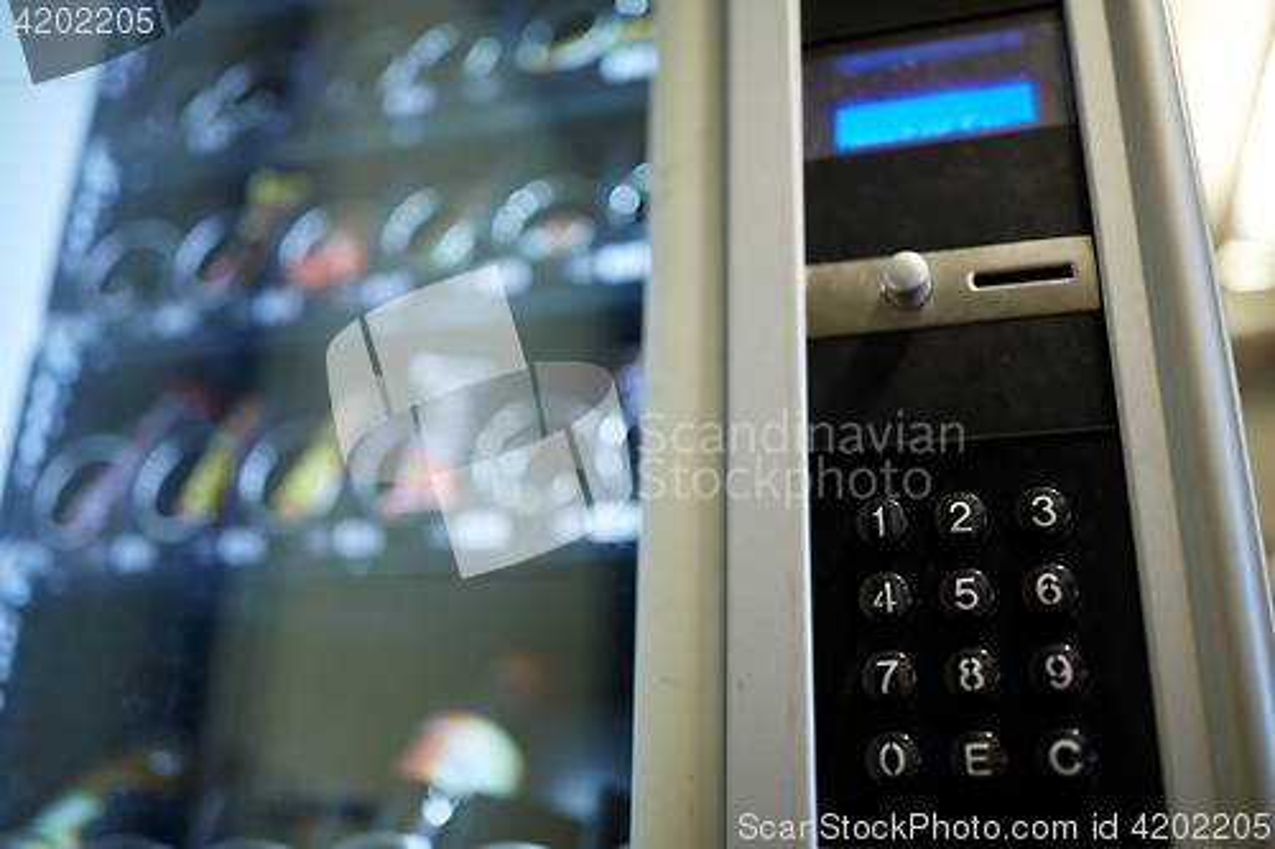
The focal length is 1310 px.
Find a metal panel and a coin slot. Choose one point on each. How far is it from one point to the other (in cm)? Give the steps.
Metal panel: at (952, 289), depth ≈ 43.5 cm
Coin slot: at (1026, 276), depth ≈ 43.2 cm
Gap across the image ≈ 2.4 cm
Depth gap = 43.5 − 43.2 = 0.3 cm
Total distance = √(gap across the image² + depth gap²) = √(2.4² + 0.3²) = 2.4 cm
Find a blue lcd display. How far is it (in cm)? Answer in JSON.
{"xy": [932, 116], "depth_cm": 46.2}
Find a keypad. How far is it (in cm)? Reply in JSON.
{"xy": [970, 623], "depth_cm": 39.6}
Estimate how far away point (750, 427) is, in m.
0.431
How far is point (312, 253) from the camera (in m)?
0.664
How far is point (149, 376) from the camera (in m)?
0.655
